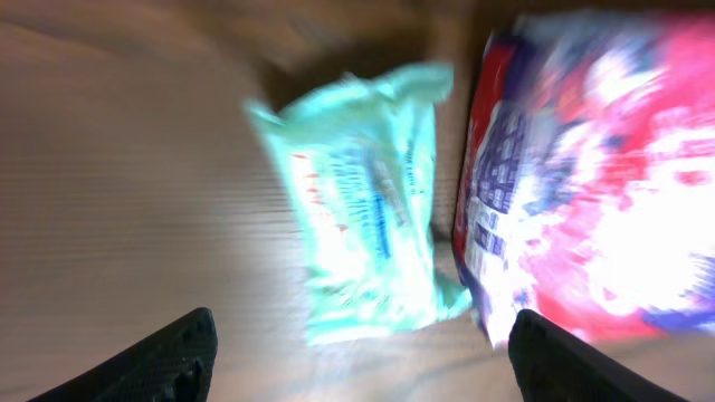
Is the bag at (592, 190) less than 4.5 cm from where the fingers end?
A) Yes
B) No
B)
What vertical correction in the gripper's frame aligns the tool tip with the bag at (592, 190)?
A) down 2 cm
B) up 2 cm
B)
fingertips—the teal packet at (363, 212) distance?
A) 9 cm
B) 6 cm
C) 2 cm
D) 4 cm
B)
